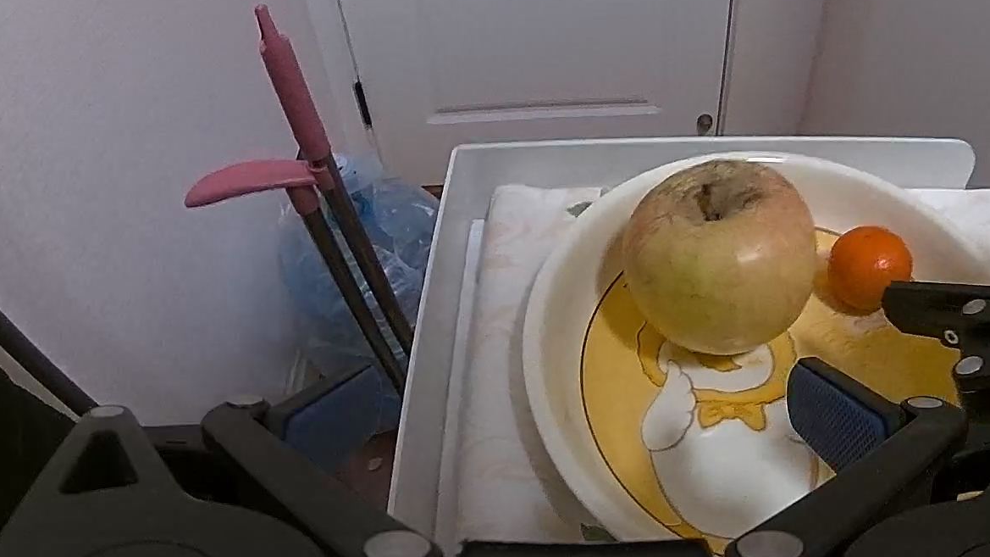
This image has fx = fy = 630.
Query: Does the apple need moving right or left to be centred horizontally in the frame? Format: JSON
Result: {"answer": "left"}
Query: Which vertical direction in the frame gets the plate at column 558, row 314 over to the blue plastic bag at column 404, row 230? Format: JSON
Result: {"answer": "up"}
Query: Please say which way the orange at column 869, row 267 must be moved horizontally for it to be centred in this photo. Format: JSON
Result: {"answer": "left"}
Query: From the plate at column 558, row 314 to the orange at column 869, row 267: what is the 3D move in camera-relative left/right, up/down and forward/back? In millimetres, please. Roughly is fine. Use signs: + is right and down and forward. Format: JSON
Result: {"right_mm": 124, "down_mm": -15, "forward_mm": 6}
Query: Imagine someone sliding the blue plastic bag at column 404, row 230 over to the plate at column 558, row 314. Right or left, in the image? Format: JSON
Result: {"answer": "right"}
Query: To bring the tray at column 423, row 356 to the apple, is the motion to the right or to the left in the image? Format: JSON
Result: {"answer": "right"}
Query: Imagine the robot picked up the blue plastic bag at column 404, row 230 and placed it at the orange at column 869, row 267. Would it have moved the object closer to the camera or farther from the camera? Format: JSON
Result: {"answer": "closer"}
